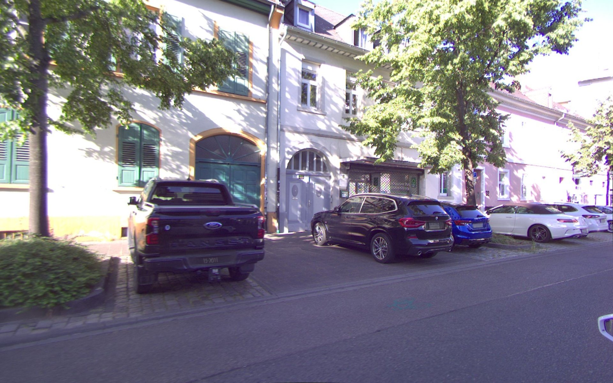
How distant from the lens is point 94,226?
983 centimetres

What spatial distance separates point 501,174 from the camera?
22.3 m

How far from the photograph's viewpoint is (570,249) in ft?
33.0

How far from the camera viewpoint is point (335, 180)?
14608 mm

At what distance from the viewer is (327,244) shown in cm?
973

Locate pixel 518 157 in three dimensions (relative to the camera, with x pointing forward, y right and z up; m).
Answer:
(23.08, 15.42, 2.55)

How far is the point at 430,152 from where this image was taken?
996cm

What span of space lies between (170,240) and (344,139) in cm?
1160

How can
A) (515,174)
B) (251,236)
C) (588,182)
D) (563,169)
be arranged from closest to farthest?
1. (251,236)
2. (515,174)
3. (563,169)
4. (588,182)

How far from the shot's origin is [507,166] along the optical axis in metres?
22.3

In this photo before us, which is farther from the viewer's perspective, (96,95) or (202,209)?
(96,95)

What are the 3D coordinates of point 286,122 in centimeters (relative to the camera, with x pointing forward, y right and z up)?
(1338, -94, 294)

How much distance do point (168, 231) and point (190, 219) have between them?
324mm

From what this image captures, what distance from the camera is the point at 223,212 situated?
477 cm

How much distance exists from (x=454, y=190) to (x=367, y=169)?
661 centimetres

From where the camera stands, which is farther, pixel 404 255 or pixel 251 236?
pixel 404 255

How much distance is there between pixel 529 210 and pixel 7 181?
17.4 meters

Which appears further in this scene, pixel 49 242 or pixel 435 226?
pixel 435 226

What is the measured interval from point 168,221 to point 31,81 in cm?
361

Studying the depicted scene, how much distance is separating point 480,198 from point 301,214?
530 inches

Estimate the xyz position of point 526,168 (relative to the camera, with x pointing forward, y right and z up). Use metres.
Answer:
(23.71, 16.43, 1.80)

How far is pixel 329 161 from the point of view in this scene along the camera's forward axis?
47.6 feet

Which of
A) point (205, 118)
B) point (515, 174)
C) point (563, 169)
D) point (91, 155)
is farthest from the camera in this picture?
point (563, 169)
